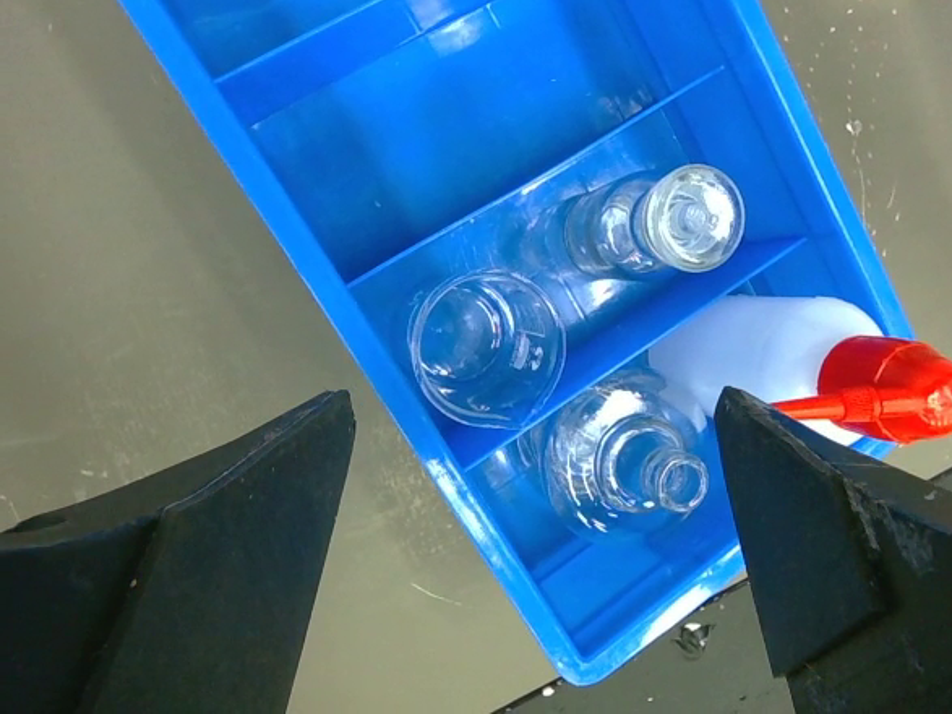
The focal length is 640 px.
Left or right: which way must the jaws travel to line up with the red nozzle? right
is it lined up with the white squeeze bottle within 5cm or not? No
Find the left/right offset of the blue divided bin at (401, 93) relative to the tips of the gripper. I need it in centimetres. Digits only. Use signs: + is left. 6.0
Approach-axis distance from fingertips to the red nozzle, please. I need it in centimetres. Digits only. 2.7
